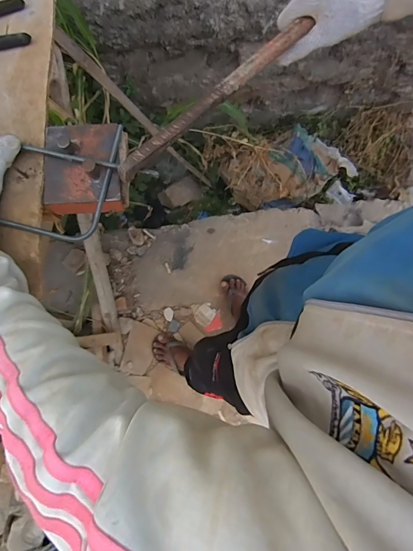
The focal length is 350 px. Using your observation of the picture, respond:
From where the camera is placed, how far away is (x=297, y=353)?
301 mm

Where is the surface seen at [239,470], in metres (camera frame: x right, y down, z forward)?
(0.014, 0.097, 0.198)

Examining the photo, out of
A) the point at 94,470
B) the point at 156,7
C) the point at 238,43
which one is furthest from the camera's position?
the point at 238,43

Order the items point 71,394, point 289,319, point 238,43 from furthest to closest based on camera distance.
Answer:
1. point 238,43
2. point 289,319
3. point 71,394

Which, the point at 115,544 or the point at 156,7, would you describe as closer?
the point at 115,544

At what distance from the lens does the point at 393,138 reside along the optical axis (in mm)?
1965

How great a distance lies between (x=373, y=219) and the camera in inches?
58.93

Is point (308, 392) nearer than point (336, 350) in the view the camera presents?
No

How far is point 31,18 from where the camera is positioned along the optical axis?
0.388 metres

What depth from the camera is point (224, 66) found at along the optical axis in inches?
55.21

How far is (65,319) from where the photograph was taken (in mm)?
1306

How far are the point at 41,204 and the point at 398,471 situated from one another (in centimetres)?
38.4

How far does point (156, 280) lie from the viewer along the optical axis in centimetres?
139.3

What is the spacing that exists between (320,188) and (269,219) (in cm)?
53.3

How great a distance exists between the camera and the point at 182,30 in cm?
115.5

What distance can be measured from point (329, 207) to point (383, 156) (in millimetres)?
767

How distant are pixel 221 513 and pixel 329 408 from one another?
0.102m

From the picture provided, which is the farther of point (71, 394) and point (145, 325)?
point (145, 325)

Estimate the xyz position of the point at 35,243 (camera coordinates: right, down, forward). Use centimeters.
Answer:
(-20.0, -3.9, 37.8)

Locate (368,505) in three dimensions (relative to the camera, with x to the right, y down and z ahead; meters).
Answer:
(0.063, 0.091, 0.167)

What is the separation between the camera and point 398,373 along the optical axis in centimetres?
19.5

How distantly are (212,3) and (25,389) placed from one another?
4.457ft

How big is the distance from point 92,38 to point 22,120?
0.972m
